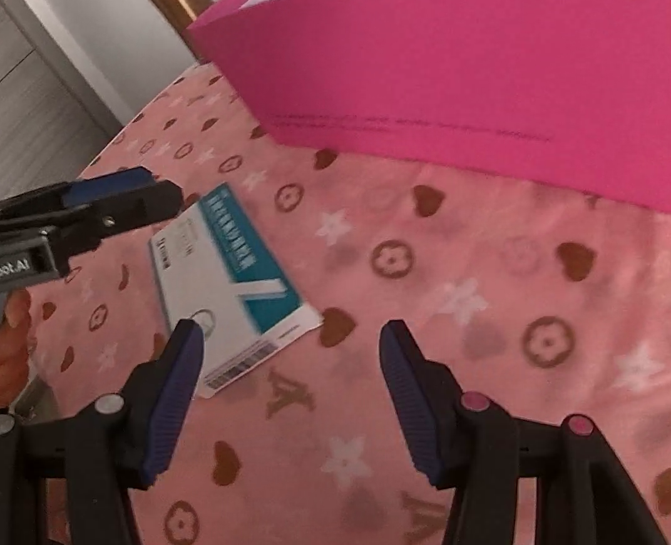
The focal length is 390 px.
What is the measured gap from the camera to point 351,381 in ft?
0.49

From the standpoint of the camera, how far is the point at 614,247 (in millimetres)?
131

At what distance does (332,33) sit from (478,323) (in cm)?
13.6

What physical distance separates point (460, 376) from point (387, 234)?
78 millimetres

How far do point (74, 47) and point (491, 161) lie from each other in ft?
4.82

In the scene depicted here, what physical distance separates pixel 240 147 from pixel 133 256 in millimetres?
116

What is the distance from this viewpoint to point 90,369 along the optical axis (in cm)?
20.6

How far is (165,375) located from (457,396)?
6.9 cm

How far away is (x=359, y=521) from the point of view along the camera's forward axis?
0.12 m

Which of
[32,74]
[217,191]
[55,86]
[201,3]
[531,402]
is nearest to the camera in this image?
[531,402]

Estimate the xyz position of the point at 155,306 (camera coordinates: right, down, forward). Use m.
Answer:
(-0.107, 0.022, 0.214)

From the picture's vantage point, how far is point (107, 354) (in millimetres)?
208

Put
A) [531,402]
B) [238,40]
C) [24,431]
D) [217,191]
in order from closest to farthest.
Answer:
[24,431], [531,402], [238,40], [217,191]

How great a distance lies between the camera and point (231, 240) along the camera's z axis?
7.63 inches

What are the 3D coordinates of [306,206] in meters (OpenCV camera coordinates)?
(-0.016, -0.037, 0.213)

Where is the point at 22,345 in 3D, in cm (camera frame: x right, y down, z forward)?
(-16.9, 4.6, 15.8)

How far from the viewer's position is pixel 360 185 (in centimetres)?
20.7

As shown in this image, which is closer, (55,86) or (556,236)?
(556,236)

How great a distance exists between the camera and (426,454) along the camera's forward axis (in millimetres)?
76

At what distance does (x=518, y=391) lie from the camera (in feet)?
0.40

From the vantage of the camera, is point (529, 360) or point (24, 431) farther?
point (529, 360)

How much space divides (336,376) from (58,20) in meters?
1.51
